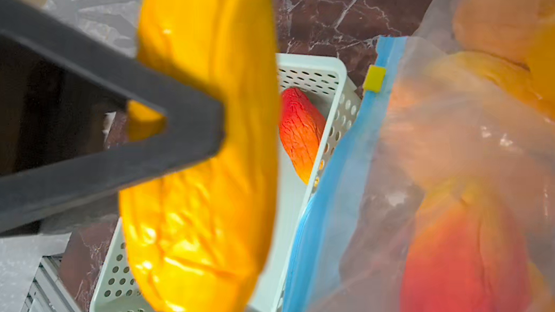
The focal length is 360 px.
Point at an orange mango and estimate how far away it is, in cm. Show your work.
Location: (301, 125)
Opposite edges: (298, 175), (304, 92)
Span in pixels = √((304 − 298)² + (175 − 92)²) = 83 px
Real span ≈ 8.5 cm
Distance = focal length × real span ÷ span in pixels = 360 × 8.5 ÷ 83 = 36.9 cm
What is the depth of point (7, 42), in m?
0.10
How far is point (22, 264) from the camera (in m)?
0.70
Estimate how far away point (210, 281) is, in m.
0.11
